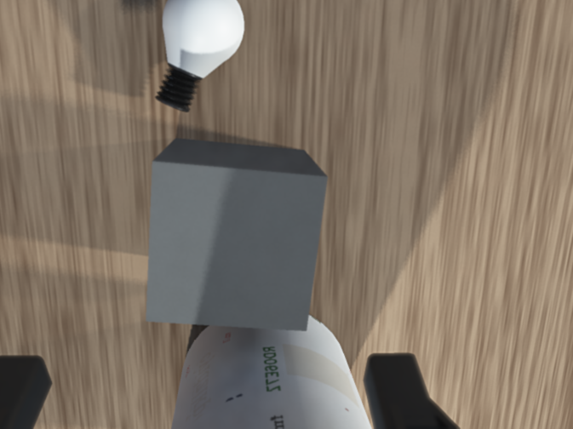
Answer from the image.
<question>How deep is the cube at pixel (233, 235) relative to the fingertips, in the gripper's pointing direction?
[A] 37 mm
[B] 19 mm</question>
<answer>A</answer>
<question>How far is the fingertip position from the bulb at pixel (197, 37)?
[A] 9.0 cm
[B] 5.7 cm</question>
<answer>A</answer>
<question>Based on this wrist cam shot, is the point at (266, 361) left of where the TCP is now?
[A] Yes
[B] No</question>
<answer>B</answer>
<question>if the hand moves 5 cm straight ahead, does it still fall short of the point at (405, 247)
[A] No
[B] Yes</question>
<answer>B</answer>
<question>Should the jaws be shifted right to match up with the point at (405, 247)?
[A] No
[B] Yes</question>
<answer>B</answer>
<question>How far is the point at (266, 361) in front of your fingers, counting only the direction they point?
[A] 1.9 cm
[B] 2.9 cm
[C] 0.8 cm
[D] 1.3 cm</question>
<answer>B</answer>
